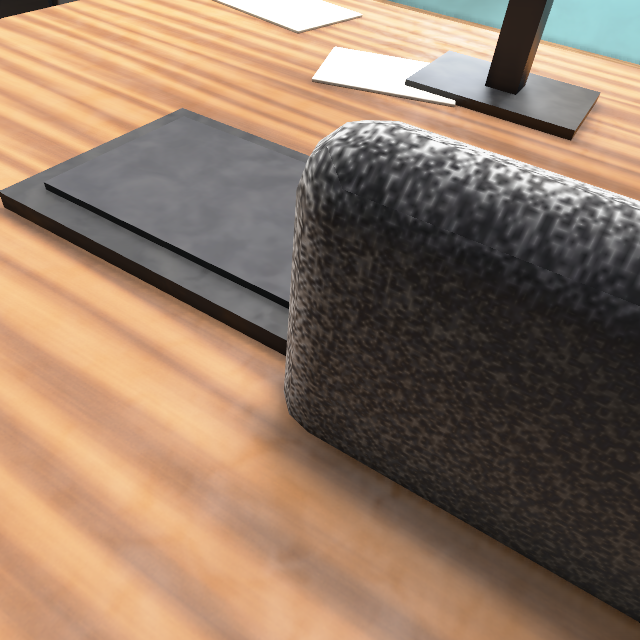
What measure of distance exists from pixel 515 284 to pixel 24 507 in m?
0.305

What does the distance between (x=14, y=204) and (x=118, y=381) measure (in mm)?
249

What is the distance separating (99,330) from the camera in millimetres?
439

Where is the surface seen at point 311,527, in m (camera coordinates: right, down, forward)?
(-0.005, 0.127, 0.337)

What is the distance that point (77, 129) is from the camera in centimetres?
67.5

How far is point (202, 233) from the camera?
0.500 m

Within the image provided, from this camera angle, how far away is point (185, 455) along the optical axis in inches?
14.39

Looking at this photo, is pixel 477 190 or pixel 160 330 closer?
pixel 477 190

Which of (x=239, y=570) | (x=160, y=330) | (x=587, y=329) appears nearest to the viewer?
(x=587, y=329)

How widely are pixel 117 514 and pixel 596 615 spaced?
284 millimetres

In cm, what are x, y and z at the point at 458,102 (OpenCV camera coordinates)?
(20.7, -32.5, 82.6)

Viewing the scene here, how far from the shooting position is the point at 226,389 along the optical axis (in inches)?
16.05

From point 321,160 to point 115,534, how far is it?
243 millimetres

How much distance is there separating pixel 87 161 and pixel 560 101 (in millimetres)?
679

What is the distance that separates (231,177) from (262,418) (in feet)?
0.947

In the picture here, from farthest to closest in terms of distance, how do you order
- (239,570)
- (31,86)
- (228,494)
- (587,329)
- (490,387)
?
(31,86) → (228,494) → (239,570) → (490,387) → (587,329)

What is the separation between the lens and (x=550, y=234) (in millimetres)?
228

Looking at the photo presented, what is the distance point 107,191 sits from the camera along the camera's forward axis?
53.6 cm

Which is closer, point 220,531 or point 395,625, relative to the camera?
point 395,625

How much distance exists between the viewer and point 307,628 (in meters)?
0.297

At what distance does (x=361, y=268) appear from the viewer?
0.897 feet

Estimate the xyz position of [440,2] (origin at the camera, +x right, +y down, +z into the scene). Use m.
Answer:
(0.834, -2.199, 3.831)

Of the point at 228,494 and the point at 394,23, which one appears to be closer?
the point at 228,494
